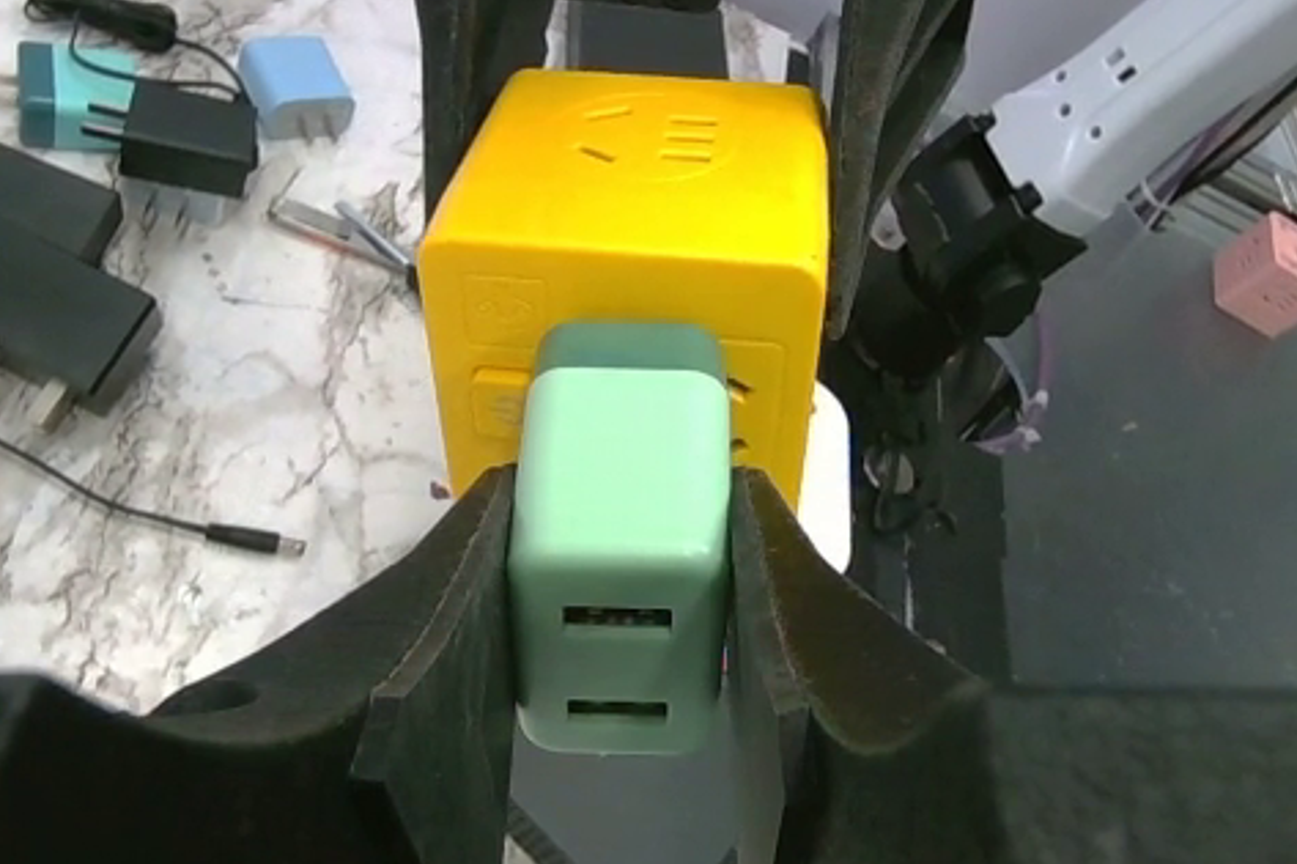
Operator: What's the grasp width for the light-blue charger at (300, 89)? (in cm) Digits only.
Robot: 4.7
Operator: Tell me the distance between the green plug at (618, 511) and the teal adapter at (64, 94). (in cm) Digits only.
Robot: 42.9
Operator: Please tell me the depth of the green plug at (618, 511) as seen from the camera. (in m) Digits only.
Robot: 0.123
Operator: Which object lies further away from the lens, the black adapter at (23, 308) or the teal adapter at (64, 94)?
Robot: teal adapter
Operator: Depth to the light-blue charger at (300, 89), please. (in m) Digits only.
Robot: 0.505
